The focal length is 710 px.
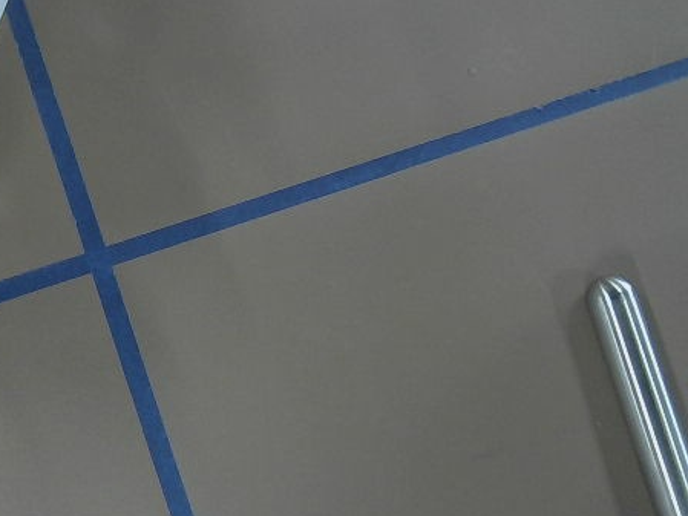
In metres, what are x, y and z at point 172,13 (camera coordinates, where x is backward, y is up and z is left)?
(-0.349, 0.121, 0.085)

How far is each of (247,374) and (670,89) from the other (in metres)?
0.27

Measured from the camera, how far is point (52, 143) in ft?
1.12

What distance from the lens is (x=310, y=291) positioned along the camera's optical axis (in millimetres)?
351

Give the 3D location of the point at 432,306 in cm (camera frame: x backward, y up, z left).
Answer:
(-35.7, -2.4, -4.4)

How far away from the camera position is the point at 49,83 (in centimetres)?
34.2

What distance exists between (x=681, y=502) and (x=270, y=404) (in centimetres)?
20.8

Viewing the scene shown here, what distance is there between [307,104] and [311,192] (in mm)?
44

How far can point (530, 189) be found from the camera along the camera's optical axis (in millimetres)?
365

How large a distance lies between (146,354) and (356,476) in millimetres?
117

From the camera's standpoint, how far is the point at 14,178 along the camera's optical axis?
33.9 cm

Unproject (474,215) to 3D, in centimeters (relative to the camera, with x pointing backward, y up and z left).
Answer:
(-36.1, 2.2, -6.6)

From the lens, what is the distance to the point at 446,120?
0.36 m

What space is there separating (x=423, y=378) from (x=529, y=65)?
170 millimetres

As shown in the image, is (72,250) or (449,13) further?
(449,13)

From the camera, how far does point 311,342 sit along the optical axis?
1.148ft

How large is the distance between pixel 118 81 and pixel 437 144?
161mm

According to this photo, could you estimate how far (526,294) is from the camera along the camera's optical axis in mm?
362

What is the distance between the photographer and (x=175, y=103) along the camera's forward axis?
1.141ft
